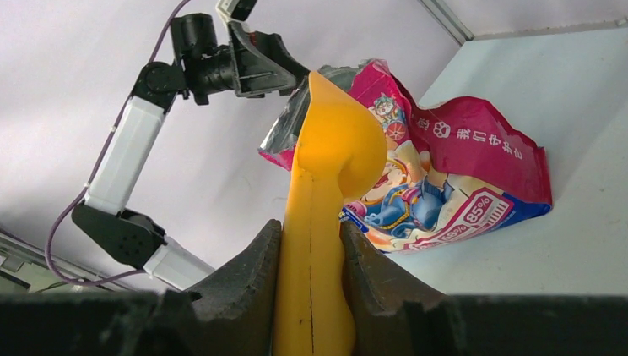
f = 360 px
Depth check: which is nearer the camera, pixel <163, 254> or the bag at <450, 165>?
the bag at <450, 165>
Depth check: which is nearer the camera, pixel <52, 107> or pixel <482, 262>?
pixel <482, 262>
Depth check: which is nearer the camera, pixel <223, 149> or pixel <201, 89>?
pixel <201, 89>
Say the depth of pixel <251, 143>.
34.9 inches
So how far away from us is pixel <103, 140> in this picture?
32.1 inches
